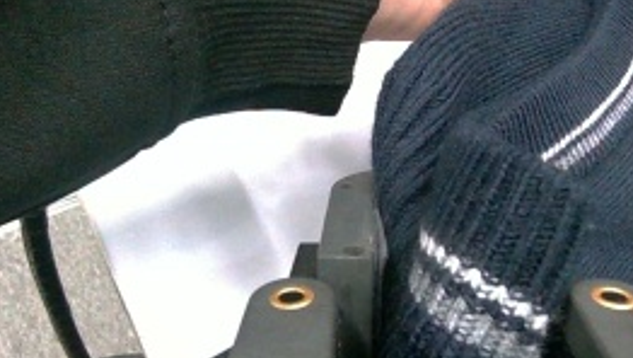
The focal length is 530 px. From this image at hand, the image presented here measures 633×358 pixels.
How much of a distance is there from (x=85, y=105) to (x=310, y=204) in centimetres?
10.1

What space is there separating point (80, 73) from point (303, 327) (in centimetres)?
8.3

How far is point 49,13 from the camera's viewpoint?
115 millimetres

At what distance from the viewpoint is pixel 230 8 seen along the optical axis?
0.132m

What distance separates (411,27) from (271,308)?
0.394ft

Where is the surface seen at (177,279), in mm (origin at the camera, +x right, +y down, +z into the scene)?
(-47, 35, 188)

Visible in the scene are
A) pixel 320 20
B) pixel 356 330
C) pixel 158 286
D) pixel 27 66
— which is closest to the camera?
pixel 356 330

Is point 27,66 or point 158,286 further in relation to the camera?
point 158,286

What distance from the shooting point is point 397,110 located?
0.338ft

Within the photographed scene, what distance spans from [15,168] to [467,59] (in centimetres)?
10.3

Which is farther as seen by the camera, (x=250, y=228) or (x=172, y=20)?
(x=250, y=228)

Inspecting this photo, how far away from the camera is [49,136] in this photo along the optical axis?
0.123 meters

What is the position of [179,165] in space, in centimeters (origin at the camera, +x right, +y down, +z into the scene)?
(-5.4, -0.5, 22.3)

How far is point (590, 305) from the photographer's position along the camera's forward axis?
0.067m

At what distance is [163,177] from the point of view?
219mm

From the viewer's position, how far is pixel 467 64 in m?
0.116

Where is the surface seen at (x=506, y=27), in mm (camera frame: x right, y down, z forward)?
(49, -39, 133)

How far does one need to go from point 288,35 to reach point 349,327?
88 mm

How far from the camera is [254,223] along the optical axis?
7.97 inches

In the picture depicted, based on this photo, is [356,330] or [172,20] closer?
[356,330]

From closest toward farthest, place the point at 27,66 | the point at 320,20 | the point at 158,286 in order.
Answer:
the point at 27,66 < the point at 320,20 < the point at 158,286

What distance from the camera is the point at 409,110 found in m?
0.102

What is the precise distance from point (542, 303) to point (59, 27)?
0.108 meters
